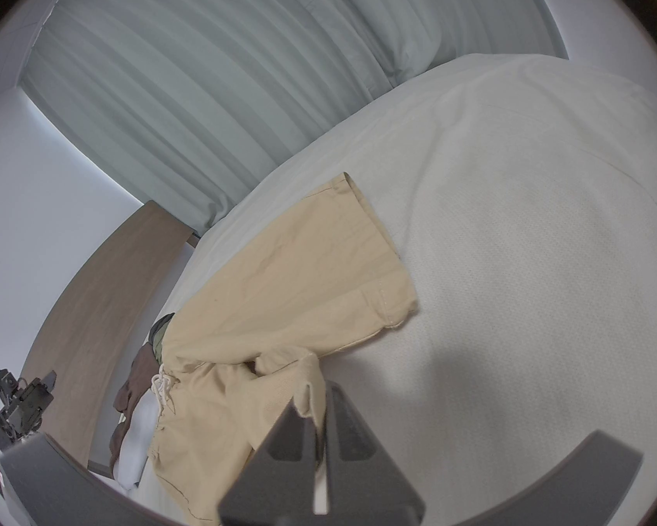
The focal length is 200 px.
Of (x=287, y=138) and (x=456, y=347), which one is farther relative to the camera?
(x=287, y=138)

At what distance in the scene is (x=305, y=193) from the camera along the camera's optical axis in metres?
0.426

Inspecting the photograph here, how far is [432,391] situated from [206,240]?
1.208 m

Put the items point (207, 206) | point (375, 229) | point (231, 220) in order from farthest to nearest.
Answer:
1. point (207, 206)
2. point (231, 220)
3. point (375, 229)

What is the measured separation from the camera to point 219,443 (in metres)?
0.131

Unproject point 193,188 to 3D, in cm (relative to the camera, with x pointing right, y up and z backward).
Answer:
(-82.8, 47.3, -106.2)

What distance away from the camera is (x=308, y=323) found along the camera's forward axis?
13.4 cm

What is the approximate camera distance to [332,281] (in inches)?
6.97

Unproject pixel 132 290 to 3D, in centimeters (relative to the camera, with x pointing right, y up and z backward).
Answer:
(-100.7, -12.3, -76.2)

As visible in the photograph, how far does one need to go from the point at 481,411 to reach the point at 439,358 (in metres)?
0.037

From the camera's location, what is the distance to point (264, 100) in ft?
2.683

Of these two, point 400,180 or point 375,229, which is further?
point 400,180

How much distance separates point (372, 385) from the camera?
11.2 centimetres

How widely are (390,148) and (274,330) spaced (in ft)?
1.107

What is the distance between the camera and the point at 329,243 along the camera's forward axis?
0.718ft

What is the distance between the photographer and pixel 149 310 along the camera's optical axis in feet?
2.613

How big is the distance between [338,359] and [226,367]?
0.123 m

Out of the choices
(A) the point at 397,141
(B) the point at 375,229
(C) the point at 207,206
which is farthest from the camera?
(C) the point at 207,206

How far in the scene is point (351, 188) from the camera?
0.265 metres

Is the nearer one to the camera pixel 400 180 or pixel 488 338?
pixel 488 338

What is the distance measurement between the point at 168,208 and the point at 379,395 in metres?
1.507

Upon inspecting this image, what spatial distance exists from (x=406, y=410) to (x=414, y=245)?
11.7 cm

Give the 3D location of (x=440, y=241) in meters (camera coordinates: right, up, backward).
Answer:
(0.085, 0.017, -0.144)
